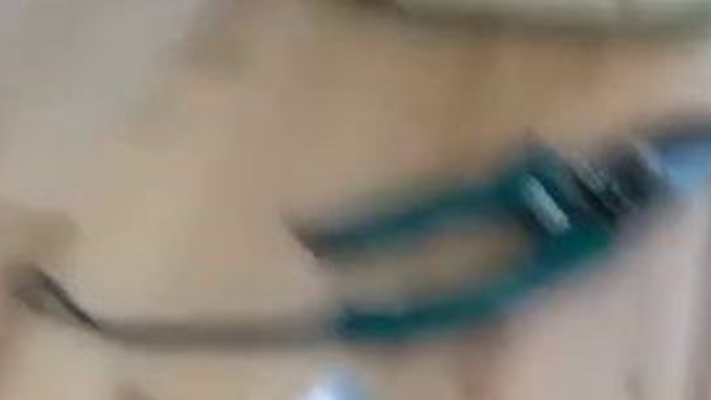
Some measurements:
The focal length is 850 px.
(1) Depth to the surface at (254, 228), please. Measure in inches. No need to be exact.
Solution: about 12in
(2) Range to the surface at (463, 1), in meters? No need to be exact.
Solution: about 0.32m
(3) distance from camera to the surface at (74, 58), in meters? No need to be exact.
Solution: about 0.36m
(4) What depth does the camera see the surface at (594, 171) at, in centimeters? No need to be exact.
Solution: about 28cm
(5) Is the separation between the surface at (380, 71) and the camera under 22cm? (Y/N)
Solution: N
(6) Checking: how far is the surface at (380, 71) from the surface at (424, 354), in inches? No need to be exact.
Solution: about 5in
